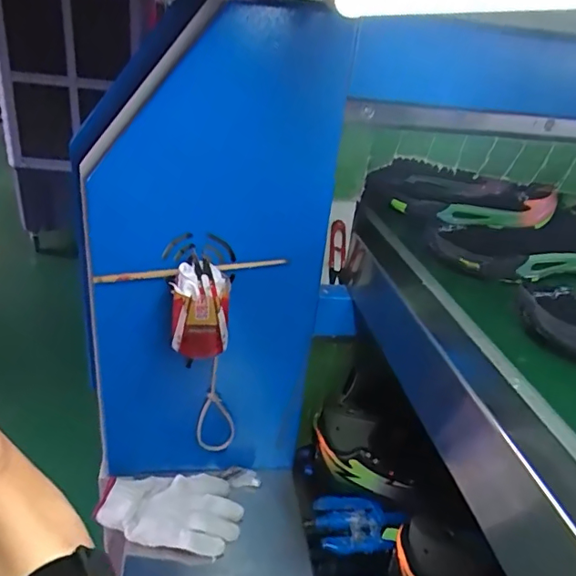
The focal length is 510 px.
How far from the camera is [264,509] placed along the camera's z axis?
2.450ft

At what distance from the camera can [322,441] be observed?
2.635ft

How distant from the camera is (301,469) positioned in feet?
2.819

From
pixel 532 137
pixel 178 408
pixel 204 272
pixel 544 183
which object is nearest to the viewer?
pixel 204 272

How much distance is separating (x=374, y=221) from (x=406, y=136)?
14.8 cm

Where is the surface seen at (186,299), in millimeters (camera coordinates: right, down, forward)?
(-114, 13, 576)

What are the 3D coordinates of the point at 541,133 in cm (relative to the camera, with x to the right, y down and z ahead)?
(32.2, -19.6, 65.3)

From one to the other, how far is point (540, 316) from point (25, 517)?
0.421 metres

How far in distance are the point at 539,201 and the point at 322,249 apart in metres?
0.309

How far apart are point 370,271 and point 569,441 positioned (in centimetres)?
38.3

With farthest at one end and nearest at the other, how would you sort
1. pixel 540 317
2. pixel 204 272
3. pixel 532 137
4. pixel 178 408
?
1. pixel 178 408
2. pixel 532 137
3. pixel 204 272
4. pixel 540 317

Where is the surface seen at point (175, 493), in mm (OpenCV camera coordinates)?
(-151, 276, 692)

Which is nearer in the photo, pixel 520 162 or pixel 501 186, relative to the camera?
pixel 520 162

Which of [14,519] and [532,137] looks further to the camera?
[532,137]

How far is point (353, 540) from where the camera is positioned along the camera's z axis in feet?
2.416

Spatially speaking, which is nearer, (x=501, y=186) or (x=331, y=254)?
(x=331, y=254)

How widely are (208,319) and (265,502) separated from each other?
335 millimetres

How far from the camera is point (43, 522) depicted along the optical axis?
1.033 feet

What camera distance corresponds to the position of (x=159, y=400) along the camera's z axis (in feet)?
2.661

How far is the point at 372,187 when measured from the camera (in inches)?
34.79

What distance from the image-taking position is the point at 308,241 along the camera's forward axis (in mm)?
722

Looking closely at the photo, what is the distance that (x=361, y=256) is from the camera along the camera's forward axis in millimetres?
693

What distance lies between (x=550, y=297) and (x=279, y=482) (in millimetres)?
484
